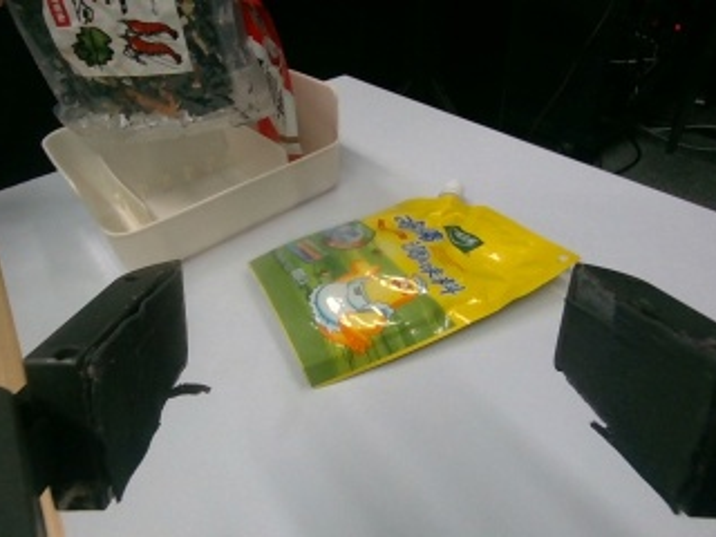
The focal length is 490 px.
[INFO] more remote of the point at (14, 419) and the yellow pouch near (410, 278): the yellow pouch near (410, 278)
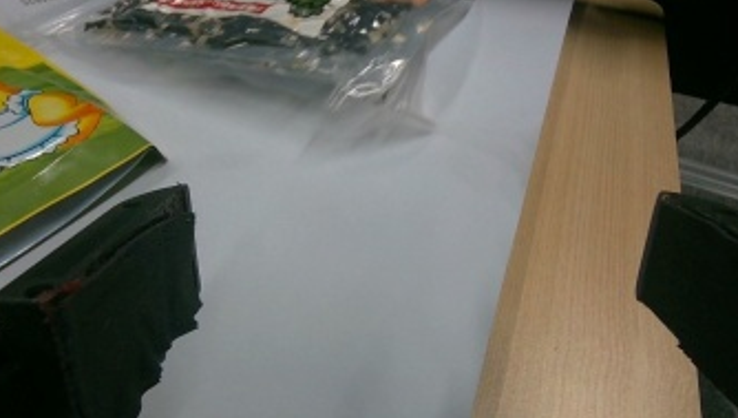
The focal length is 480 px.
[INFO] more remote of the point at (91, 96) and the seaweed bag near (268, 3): the seaweed bag near (268, 3)
